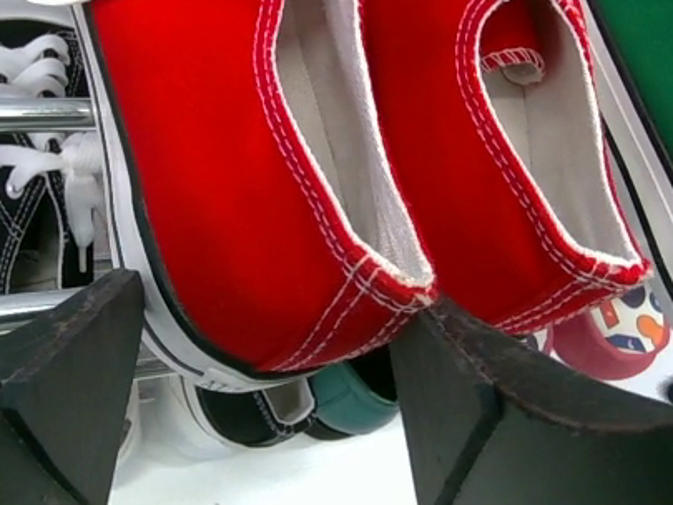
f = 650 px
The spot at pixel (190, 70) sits one hundred thirty-eight millimetres from the camera.
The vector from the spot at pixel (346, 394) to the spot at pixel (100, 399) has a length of three hundred thirty-one millimetres.
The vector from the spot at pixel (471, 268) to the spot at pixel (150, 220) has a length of seventy-four millimetres.
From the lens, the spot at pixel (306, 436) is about five hundred forty-one millimetres away.
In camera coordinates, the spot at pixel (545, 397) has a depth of seventy-seven millimetres.
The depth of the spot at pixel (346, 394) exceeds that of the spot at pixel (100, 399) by three hundred twenty millimetres.
